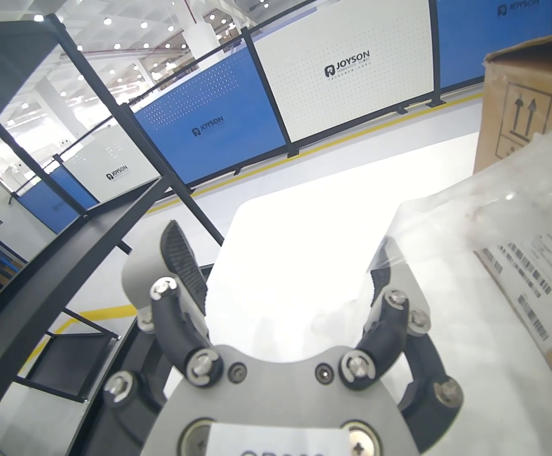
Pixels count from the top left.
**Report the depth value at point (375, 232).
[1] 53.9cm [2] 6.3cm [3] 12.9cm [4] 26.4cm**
4

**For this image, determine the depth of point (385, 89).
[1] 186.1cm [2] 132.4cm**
1

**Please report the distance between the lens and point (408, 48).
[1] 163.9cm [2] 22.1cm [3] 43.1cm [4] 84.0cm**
1

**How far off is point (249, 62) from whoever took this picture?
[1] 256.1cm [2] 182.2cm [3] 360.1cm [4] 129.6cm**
2

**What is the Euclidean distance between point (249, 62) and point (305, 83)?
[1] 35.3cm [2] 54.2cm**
2

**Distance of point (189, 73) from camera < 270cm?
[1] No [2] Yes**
2

